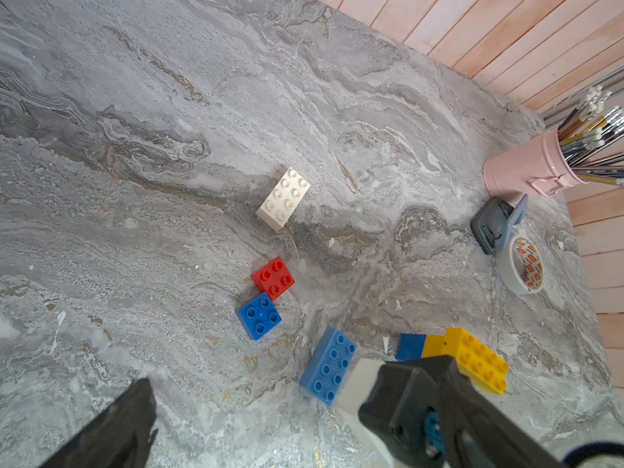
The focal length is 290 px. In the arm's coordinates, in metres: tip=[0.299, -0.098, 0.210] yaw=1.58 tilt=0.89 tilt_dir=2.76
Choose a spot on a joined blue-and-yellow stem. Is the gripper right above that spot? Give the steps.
Joined blue-and-yellow stem: pixel (433, 346)
Where the gripper would land: (207, 350)
Offset right in the image ≈ 0.220 m
Offset up in the image ≈ 0.000 m
Image right, in the arm's axes = (cos(yaw), sin(yaw)) = (cos(1.58), sin(1.58)) = (-0.009, 1.000)
Image up, in the arm's axes = (-sin(yaw), cos(yaw)) = (-1.000, -0.009)
Move = offset right × image right + offset up × image up = 0.220 × (-0.009, 1.000) + 0.000 × (-1.000, -0.009) = (-0.002, 0.220) m
Target = tip + move = (0.299, -0.098) + (-0.002, 0.220) = (0.297, 0.122) m
Distance to move = √((-0.002)² + 0.220²) = 0.220 m
Lined up (within 0.02 m)? 0.220 ≥ 0.02, so no
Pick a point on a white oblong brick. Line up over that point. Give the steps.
White oblong brick: pixel (283, 199)
Where the gripper would land: (207, 350)
Offset right in the image ≈ 0.063 m
Offset up in the image ≈ 0.142 m
Image right, in the arm's axes = (cos(yaw), sin(yaw)) = (cos(1.58), sin(1.58)) = (-0.009, 1.000)
Image up, in the arm's axes = (-sin(yaw), cos(yaw)) = (-1.000, -0.009)
Move = offset right × image right + offset up × image up = 0.063 × (-0.009, 1.000) + 0.142 × (-1.000, -0.009) = (-0.143, 0.062) m
Target = tip + move = (0.299, -0.098) + (-0.143, 0.062) = (0.156, -0.036) m
Distance to move = √((-0.143)² + 0.062²) = 0.156 m
Lined up already (within 0.02 m)? 0.156 ≥ 0.02, so no
